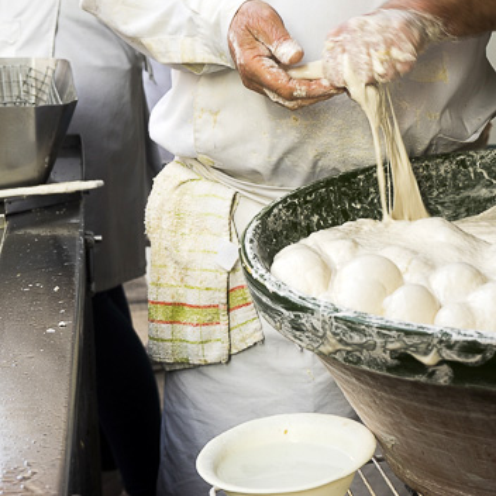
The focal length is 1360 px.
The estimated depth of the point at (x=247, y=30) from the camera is 145.7 centimetres.
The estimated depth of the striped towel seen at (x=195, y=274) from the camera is 165.5 centimetres.
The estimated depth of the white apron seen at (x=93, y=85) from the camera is 239.6 centimetres.
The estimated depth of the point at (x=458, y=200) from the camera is 152.8 centimetres.
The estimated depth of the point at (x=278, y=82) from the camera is 141.6 centimetres.
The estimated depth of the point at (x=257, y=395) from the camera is 167.7 centimetres.
